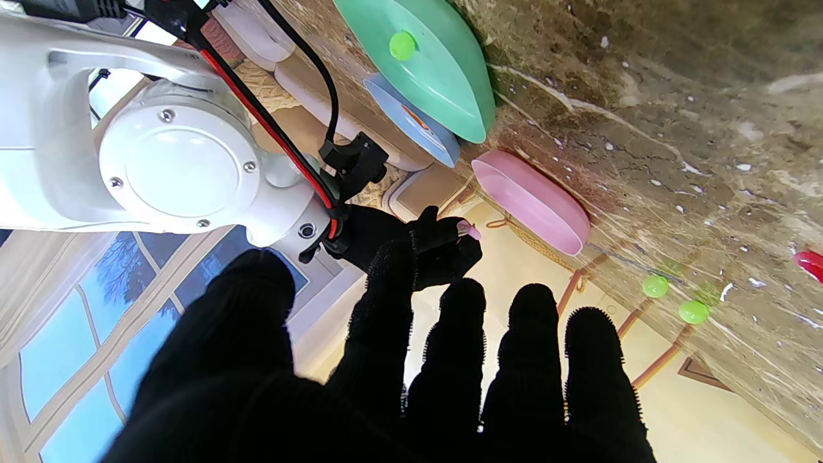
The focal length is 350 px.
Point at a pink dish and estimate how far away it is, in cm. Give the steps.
Position in the image: (504, 169)
Opposite edges: (479, 157), (586, 240)
Span in the image = sqrt((586 - 479)**2 + (240 - 157)**2) = 135 px
Physical span ~ 11.5 cm
Depth = focal length * physical span / span in the image = 350 * 11.5 / 135 = 29.8 cm
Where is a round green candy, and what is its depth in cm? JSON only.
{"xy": [692, 309], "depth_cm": 27.7}
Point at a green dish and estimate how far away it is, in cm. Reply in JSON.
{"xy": [438, 45], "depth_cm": 18.1}
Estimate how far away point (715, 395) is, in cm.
48.7
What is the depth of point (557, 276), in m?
0.613
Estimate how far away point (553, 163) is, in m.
0.260
